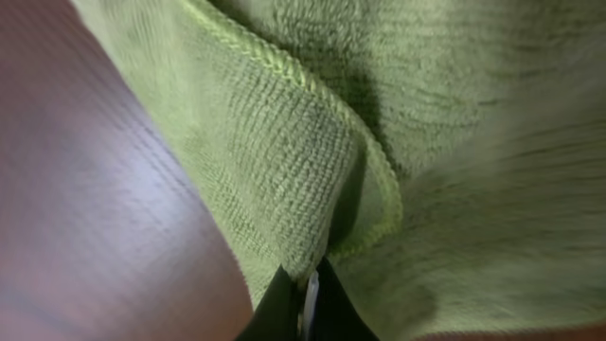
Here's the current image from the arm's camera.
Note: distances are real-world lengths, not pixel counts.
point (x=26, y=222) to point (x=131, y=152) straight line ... 7.0 centimeters
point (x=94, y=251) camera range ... 15.3 centimeters
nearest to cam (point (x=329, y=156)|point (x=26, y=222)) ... point (x=329, y=156)
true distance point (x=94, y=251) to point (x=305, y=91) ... 13.7 centimeters
